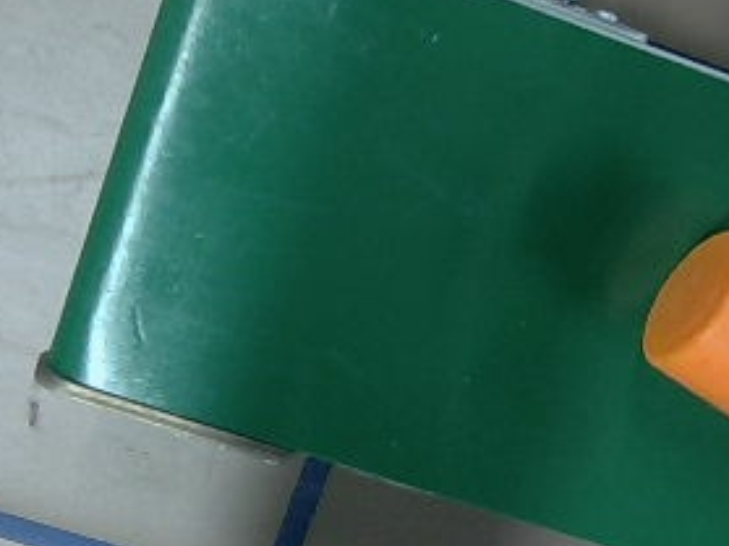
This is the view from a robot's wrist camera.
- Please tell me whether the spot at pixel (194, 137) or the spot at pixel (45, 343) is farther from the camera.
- the spot at pixel (45, 343)
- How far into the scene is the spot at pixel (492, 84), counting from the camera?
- 34.5 centimeters
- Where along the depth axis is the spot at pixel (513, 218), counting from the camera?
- 35.6 centimeters
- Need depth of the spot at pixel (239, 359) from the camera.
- 36.3 centimeters
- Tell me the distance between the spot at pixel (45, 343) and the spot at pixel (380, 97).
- 16.7 centimeters
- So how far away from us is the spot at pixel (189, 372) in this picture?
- 36.4 centimeters
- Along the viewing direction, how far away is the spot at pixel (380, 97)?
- 34.5 centimeters
